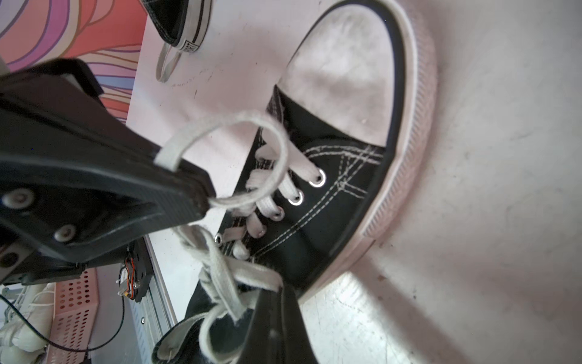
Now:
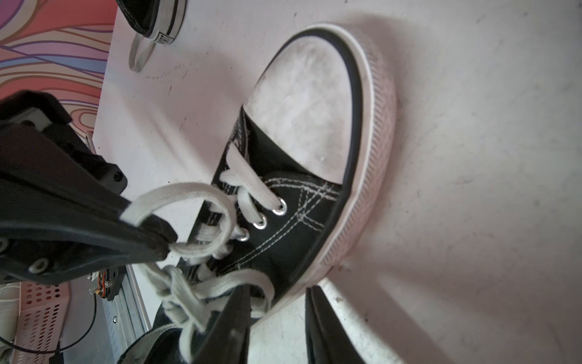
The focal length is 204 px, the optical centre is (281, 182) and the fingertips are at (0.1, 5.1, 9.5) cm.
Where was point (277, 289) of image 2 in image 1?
[317, 266]
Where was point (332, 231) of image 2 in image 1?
[375, 197]
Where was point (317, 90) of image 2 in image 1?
[356, 54]
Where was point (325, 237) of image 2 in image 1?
[368, 204]
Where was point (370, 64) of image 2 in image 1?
[412, 21]
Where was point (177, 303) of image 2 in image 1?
[215, 276]
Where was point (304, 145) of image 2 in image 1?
[344, 110]
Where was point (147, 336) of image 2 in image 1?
[180, 325]
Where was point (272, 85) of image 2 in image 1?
[306, 58]
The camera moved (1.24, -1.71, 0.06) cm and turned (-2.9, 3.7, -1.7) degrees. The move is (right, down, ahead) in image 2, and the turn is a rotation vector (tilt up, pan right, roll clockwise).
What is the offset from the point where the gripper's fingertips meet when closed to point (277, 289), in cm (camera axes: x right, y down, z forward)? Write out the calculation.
In image 1: (317, 266)
Lens distortion: small
Without the rotation = (317, 266) rotated by (2.9, -3.7, 1.7) degrees = (301, 254)
Shift in y = 254 − 289 = -35 px
Pixels from centre = 254 − 182 = 72 px
Depth = (focal length × move down − pixels from centre × move ahead) / shift = (204 × (-1.71) − 72 × 0.06) / (-35) = (-348.84 − 4.32) / (-35) = -353.16 / (-35) = 10.1 cm
Right of the camera ≈ -0.2 cm
Down from the camera ≈ 5.0 cm
Offset = (right, down, depth) − fingertips = (-0.2, 5.0, 10.1) − (0.1, 5.1, 9.5) = (-0.3, -0.1, 0.6) cm
Between the fingers? maybe
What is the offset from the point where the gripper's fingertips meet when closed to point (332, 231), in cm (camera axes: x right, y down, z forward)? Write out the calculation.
In image 1: (375, 197)
Lens distortion: small
Without the rotation = (375, 197) rotated by (2.9, -3.7, 1.7) degrees = (359, 189)
Shift in y = 189 − 231 = -42 px
Pixels from centre = 189 − 182 = 7 px
Depth = (focal length × move down − pixels from centre × move ahead) / shift = (204 × (-1.71) − 7 × 0.06) / (-42) = (-348.84 − 0.42) / (-42) = -349.26 / (-42) = 8.3 cm
Right of the camera = (x − centre x) × depth / focal length = (332 − 281) × 8.3 / 204 = 2.1 cm
Down from the camera = (y − centre y) × depth / focal length = (231 − 182) × 8.3 / 204 = 2.0 cm
Offset = (right, down, depth) − fingertips = (2.1, 2.0, 8.3) − (0.1, 5.1, 9.5) = (2.0, -3.1, -1.2) cm
Between the fingers? no
